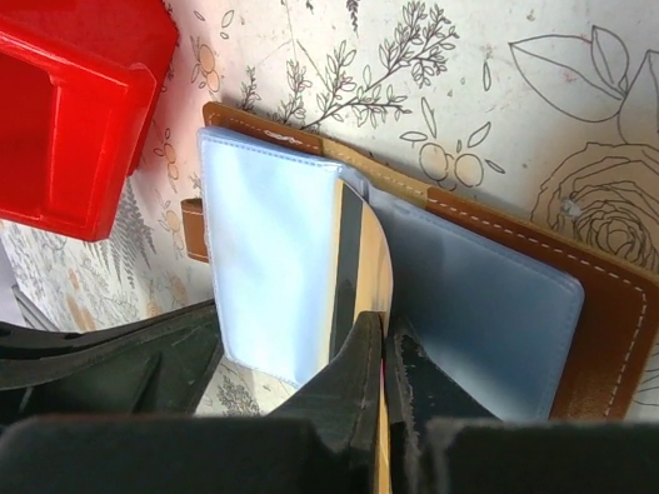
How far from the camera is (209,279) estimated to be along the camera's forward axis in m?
0.258

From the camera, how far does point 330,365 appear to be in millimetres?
101

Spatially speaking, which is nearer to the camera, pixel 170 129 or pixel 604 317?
pixel 604 317

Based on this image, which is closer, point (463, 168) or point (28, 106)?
point (463, 168)

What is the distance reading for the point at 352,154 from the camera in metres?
0.151

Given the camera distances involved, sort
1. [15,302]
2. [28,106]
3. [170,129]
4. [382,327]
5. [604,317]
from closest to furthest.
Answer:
[604,317], [382,327], [170,129], [28,106], [15,302]

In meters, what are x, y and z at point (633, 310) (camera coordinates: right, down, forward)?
(0.060, 0.013, 0.101)

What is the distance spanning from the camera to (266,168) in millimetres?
167

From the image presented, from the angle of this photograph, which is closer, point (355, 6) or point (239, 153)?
point (355, 6)

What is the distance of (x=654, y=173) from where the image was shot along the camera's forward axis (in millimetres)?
92

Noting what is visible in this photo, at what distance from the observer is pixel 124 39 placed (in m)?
0.189

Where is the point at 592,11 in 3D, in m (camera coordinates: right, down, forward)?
(0.047, -0.042, 0.092)

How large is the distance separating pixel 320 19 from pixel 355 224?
56 mm

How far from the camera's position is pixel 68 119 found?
0.652 ft

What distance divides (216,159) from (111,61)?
0.144 ft

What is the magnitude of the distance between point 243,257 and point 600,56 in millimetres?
128

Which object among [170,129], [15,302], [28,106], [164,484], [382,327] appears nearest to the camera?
[164,484]

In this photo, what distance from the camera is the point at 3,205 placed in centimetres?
25.0

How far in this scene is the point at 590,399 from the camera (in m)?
0.114

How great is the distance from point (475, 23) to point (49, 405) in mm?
224

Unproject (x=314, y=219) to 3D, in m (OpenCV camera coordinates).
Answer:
(-0.004, -0.008, 0.165)

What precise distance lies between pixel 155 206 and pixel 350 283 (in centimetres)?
15.0
